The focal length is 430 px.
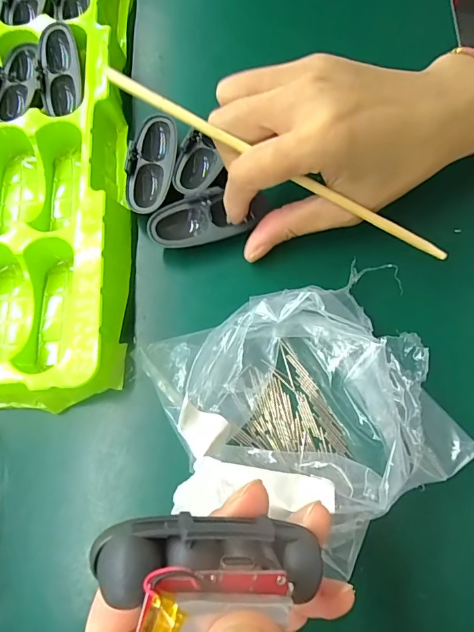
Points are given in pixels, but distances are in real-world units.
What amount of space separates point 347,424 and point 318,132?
138 millimetres

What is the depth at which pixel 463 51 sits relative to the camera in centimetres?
22.5

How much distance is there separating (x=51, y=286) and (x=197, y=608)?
0.194 m

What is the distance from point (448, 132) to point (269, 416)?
0.539 feet

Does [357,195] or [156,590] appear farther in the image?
[357,195]

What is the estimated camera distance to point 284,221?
232 millimetres

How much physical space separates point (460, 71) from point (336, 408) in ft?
0.596

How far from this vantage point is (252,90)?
210 millimetres

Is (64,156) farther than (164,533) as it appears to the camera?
Yes

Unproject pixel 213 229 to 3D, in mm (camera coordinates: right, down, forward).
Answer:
(-13, -49, 245)

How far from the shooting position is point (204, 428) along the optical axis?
0.191 m

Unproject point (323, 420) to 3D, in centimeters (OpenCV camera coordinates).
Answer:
(4.5, 5.4, 22.4)

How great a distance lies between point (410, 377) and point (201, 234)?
0.134 metres

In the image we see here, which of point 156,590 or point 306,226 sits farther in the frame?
point 306,226

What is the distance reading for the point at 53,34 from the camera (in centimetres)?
27.1

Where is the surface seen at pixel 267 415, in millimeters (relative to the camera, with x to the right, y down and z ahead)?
(16, 52, 224)

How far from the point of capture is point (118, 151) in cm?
27.0

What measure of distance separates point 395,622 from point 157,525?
0.150 m

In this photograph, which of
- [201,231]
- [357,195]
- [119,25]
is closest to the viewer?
[357,195]

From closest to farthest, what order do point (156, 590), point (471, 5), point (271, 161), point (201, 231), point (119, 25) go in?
point (156, 590) < point (271, 161) < point (201, 231) < point (119, 25) < point (471, 5)

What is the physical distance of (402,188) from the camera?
22.0 centimetres

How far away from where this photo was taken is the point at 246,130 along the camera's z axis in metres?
0.209

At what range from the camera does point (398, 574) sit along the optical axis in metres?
0.202
